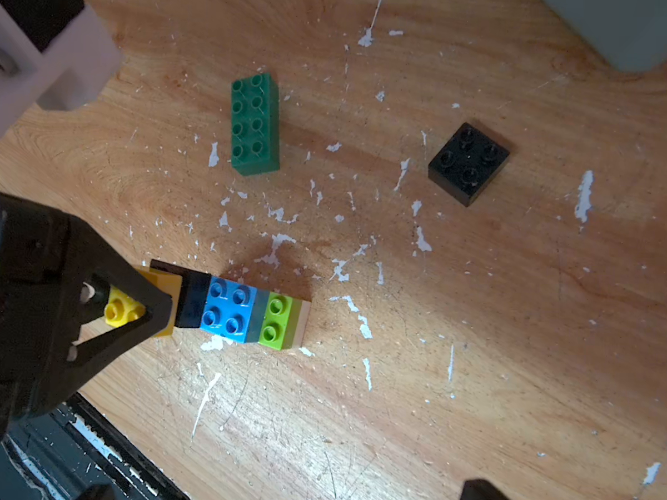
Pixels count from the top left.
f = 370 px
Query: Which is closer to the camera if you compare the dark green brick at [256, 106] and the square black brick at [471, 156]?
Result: The square black brick.
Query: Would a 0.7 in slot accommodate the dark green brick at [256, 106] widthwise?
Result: No.
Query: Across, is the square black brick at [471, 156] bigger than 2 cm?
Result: Yes.
